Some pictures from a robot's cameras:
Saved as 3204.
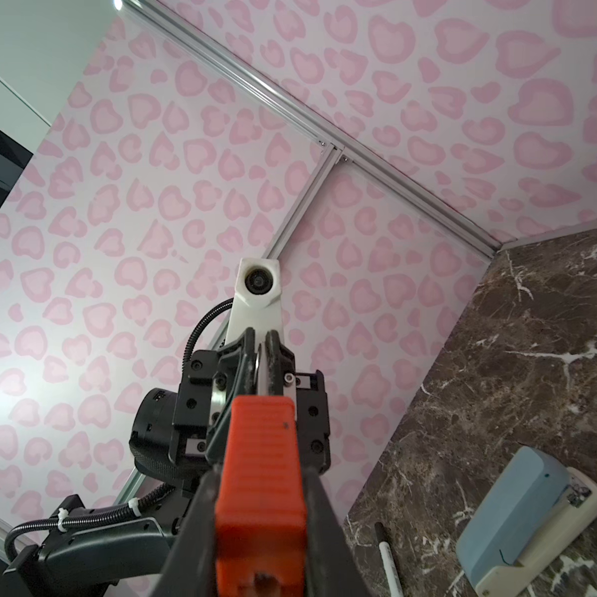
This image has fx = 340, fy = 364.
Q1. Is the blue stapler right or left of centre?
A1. Right

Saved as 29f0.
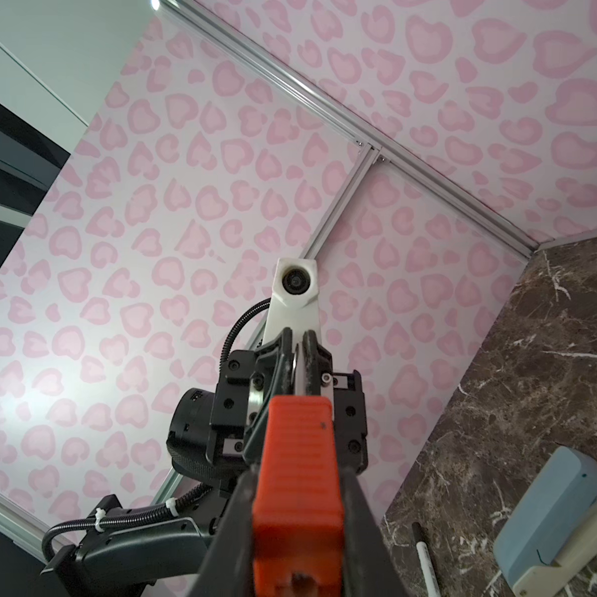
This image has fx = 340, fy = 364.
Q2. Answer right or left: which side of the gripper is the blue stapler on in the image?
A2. Right

